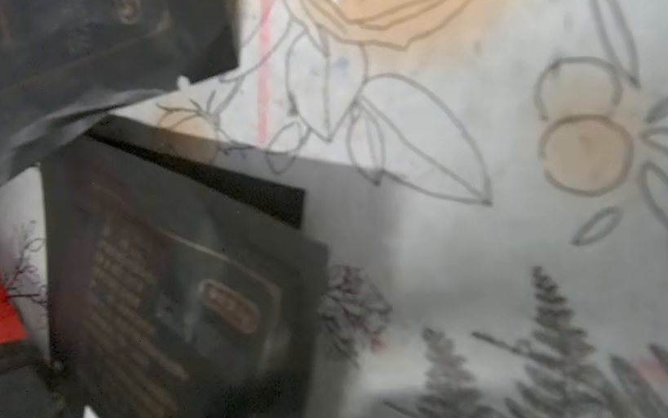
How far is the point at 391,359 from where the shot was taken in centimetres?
10.0

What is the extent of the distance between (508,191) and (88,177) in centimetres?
8.5

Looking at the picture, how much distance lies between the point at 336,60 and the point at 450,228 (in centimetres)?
3.2

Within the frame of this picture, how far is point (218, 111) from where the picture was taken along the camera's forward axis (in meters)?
0.11

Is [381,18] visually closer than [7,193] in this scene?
Yes

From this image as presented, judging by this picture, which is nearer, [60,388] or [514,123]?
[514,123]

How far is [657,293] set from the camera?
0.08m

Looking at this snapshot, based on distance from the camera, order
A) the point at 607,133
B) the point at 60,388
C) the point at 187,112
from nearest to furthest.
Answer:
the point at 607,133
the point at 187,112
the point at 60,388

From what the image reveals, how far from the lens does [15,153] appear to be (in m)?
0.11

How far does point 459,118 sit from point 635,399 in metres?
0.04

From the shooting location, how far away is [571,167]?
8.3 centimetres

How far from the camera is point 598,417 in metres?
0.09

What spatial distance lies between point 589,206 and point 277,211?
0.163 ft

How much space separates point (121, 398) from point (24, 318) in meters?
0.06

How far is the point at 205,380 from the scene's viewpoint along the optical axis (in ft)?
0.34

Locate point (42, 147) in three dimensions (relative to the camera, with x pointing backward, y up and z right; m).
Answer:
(-0.110, 0.012, -0.063)

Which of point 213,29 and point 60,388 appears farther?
point 60,388

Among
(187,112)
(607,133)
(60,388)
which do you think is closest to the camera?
(607,133)

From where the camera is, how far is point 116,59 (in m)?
0.10

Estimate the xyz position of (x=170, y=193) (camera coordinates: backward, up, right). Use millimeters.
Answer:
(-104, 3, -32)

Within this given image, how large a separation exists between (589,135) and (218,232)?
2.32 inches

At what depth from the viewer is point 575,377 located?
88mm

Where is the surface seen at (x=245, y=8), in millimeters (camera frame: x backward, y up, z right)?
(-100, 35, -17)
